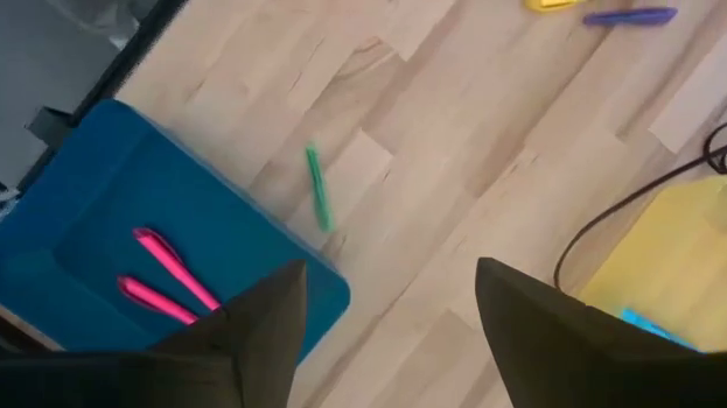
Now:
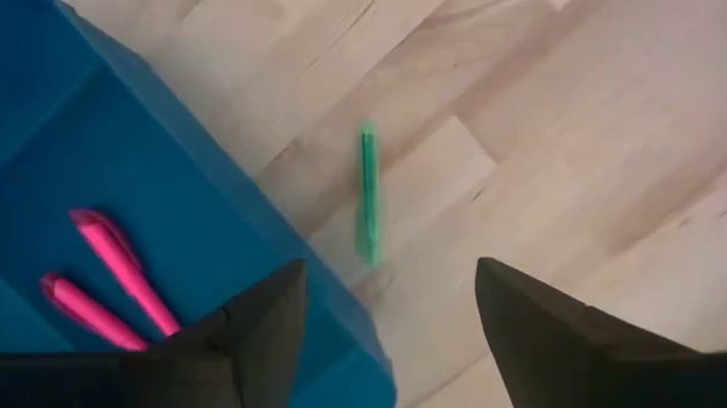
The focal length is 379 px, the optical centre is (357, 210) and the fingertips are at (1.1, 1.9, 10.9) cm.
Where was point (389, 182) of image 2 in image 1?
[329, 178]
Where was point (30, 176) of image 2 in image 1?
[104, 212]
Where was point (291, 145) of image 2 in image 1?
[266, 165]
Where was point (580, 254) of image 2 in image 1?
[458, 199]
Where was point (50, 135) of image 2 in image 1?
[115, 184]
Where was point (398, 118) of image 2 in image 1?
[327, 139]
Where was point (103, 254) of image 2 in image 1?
[156, 256]
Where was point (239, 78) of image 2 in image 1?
[228, 131]
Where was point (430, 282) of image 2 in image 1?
[368, 236]
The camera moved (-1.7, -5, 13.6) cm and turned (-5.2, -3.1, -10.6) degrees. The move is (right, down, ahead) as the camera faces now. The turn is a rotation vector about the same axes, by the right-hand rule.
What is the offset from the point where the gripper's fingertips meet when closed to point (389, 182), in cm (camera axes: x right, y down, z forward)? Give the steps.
In image 1: (329, 178)
Lens distortion: small
Without the rotation = (329, 178) rotated by (5.2, 3.1, 10.6) degrees = (359, 141)
Parallax in y = 141 − 182 = -41 px
Pixels from centre = 141 − 210 = -69 px
Depth = (focal length × move down − pixels from centre × move ahead) / parallax = (379 × (-5) − (-69) × 13.6) / (-41) = (-1895 − (-938.4)) / (-41) = -956.6 / (-41) = 23.3 cm
Right of the camera = (x − centre x) × depth / focal length = (389 − 357) × 23.3 / 379 = 2.0 cm
Down from the camera = (y − centre y) × depth / focal length = (182 − 210) × 23.3 / 379 = -1.7 cm
Offset = (right, down, depth) − fingertips = (2.0, -1.7, 23.3) − (1.1, 1.9, 10.9) = (0.9, -3.6, 12.4) cm
Would the fingertips close on that exact spot? no
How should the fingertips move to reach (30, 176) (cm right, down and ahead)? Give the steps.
In image 1: (104, 212)
Lens distortion: small
Without the rotation = (104, 212) rotated by (5.2, 3.1, 10.6) degrees = (137, 135)
Parallax in x = 137 − 30 = 107 px
Pixels from centre = 137 − 357 = -220 px
Depth = (focal length × move right − pixels from centre × move ahead) / parallax = (379 × (-1.7) − (-220) × 13.6) / 107 = (-644.3 − (-2992)) / 107 = 2347.7 / 107 = 21.9 cm
Right of the camera ≈ -19.1 cm
Down from the camera ≈ -2.0 cm
Offset = (right, down, depth) − fingertips = (-19.1, -2.0, 21.9) − (1.1, 1.9, 10.9) = (-20.2, -3.9, 11.0) cm
Would the fingertips close on that exact spot? no
